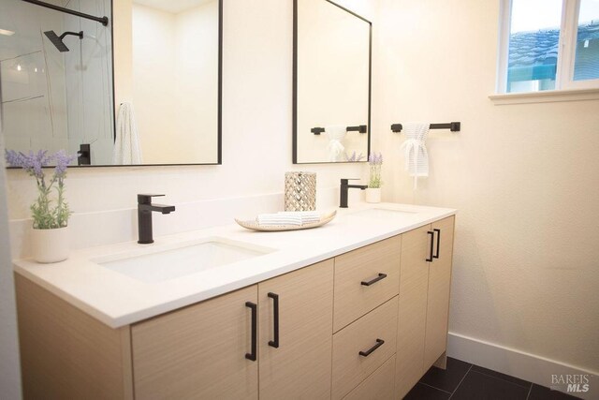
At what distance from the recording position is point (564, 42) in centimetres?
204

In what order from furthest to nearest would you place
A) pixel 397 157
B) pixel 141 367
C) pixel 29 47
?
pixel 397 157, pixel 29 47, pixel 141 367

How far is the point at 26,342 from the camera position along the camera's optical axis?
3.48 feet

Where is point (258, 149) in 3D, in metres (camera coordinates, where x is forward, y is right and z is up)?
(1.83, -0.18, 0.23)

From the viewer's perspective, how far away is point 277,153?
6.35 feet

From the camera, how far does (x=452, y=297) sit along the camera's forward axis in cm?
242

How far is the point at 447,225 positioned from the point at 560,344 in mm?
844

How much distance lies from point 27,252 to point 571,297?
2.34 m

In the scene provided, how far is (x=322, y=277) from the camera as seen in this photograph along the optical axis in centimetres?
122

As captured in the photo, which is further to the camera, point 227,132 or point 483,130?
point 483,130

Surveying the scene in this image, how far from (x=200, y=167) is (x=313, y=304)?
0.73 metres

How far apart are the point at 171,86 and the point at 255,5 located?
0.61 meters

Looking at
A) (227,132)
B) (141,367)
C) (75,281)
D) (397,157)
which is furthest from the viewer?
(397,157)

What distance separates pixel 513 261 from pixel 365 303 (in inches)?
46.8

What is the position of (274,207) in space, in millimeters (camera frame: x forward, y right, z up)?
(1887, -115, -35)

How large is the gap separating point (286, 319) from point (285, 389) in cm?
20

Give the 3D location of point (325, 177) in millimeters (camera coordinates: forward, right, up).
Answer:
(2262, 143, 125)

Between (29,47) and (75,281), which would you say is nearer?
(75,281)

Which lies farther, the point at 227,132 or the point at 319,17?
the point at 319,17

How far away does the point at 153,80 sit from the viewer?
1.39 meters

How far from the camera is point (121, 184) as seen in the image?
4.42 ft

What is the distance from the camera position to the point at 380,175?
99.4 inches

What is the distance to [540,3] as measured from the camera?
2129 mm
